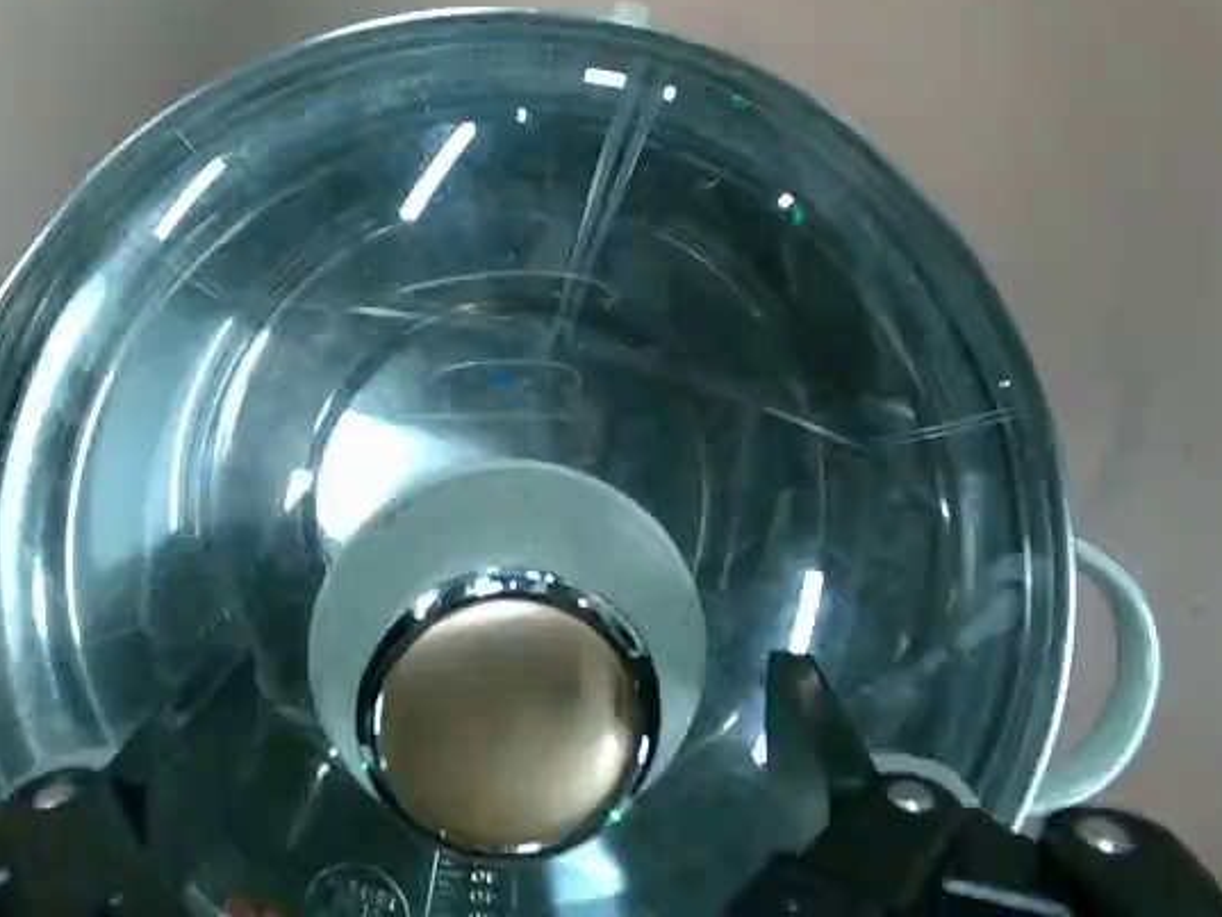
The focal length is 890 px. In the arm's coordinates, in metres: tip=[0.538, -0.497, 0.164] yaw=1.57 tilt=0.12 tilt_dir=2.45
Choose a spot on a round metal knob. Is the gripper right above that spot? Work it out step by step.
Round metal knob: at (508, 713)
Where the gripper would land: (517, 669)
Gap right in the picture ≈ -0.002 m
Gap up in the picture ≈ 0.004 m
Picture right, in the arm's axes = (cos(yaw), sin(yaw)) = (cos(1.57), sin(1.57)) = (0.001, 1.000)
Picture up, in the arm's axes = (-sin(yaw), cos(yaw)) = (-1.000, 0.001)
Move = gap right · picture right + gap up · picture up = -0.002 · (0.001, 1.000) + 0.004 · (-1.000, 0.001) = (-0.004, -0.002) m
Target = tip + move = (0.538, -0.497) + (-0.004, -0.002) = (0.534, -0.499) m
Distance to move = √((-0.004)² + (-0.002)²) = 0.004 m
Lined up (within 0.02 m)? 0.004 < 0.02, so yes
